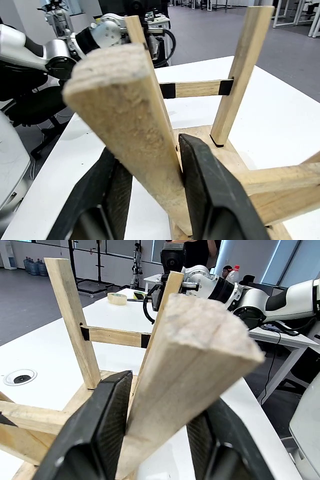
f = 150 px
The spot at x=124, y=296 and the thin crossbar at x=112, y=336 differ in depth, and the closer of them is the thin crossbar at x=112, y=336.
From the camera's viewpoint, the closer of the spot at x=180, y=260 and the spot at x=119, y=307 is the spot at x=180, y=260.
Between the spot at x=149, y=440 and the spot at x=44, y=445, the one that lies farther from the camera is the spot at x=44, y=445.
